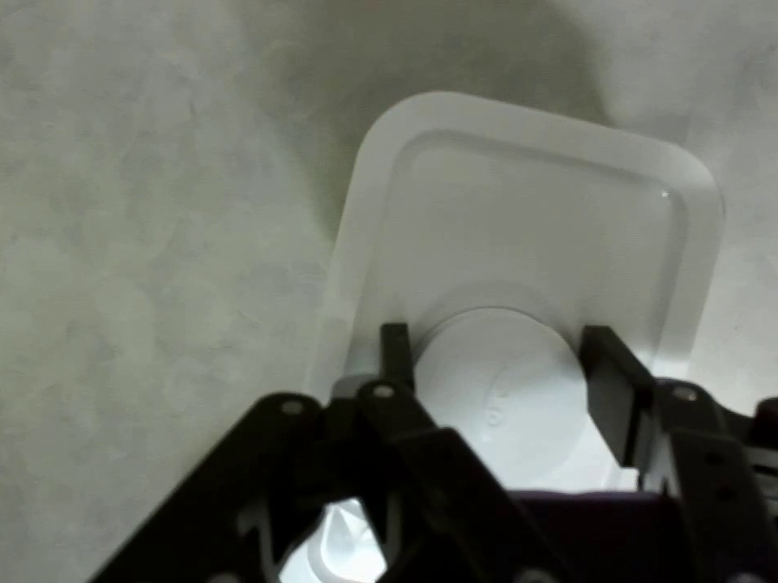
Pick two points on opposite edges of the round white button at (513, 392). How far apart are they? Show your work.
True span ≈ 5.1 cm
Endpoints: (442, 326), (574, 449)
Span in the image = √((574 - 442)² + (449 - 326)²) = 180 px
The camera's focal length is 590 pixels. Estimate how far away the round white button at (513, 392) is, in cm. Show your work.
Distance from the camera = focal length × true span / span in the image = 590 × 5.1 / 180 = 16.7 cm
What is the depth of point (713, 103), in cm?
31.5
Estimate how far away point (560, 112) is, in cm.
33.8
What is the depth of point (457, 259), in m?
0.175
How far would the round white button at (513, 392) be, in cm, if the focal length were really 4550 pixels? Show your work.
Distance from the camera = focal length × true span / span in the image = 4550 × 5.1 / 180 = 128.9 cm
